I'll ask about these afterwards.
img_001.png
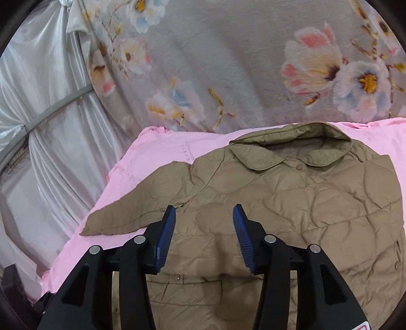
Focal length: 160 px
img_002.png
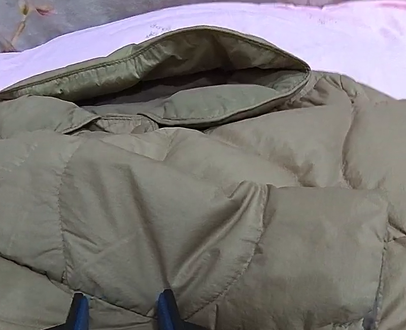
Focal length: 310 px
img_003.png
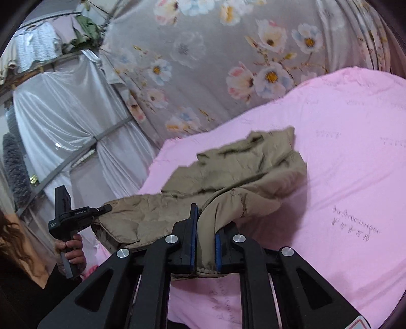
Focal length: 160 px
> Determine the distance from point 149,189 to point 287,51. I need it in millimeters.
1069mm
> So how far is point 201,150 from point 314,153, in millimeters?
621mm
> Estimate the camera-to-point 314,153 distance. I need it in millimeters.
330mm
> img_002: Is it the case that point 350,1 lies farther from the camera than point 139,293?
yep
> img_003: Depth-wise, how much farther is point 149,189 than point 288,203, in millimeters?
588mm
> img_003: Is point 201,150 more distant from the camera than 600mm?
yep
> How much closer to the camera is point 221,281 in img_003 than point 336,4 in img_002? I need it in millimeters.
231mm
